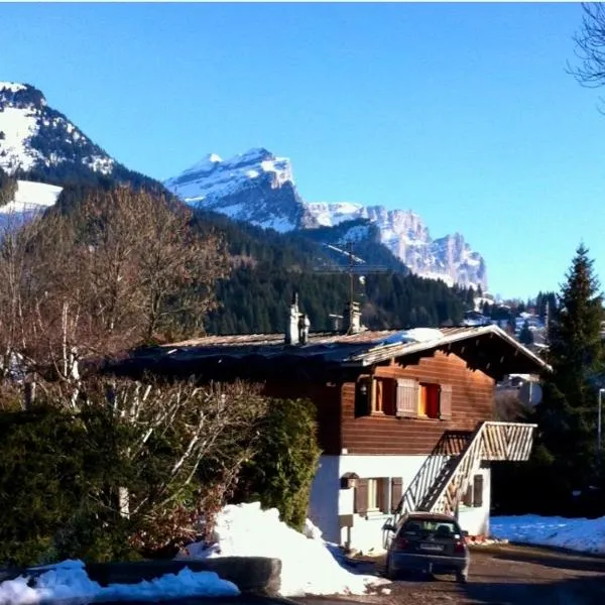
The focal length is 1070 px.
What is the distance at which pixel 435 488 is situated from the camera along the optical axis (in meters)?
28.5

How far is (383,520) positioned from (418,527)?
263 inches

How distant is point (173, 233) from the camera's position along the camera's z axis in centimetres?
4241

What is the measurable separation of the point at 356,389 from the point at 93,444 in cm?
992

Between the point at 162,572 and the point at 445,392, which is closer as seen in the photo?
the point at 162,572

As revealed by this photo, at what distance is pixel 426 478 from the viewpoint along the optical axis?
2923 cm

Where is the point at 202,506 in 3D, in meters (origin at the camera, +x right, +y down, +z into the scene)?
(-1.78, 3.62, 18.95)

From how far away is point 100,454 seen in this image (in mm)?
17078

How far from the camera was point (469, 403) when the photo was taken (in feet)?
104

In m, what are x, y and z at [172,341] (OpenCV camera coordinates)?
(-4.26, 1.28, 35.16)

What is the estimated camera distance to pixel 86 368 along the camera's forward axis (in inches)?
957

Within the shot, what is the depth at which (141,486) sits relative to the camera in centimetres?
1759

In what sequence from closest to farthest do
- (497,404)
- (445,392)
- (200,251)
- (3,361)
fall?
(3,361)
(445,392)
(200,251)
(497,404)

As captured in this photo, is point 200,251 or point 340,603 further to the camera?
point 200,251

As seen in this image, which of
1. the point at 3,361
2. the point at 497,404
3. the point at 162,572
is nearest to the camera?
the point at 162,572

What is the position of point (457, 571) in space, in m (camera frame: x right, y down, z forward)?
(2.90, 5.03, 19.98)

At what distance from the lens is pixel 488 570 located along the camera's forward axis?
23.4 metres

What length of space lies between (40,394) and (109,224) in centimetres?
2420

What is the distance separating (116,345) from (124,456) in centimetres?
1035

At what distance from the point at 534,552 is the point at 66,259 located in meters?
21.2

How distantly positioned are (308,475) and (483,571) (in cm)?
460

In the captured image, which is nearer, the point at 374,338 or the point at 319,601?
the point at 319,601

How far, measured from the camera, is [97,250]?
41.5m
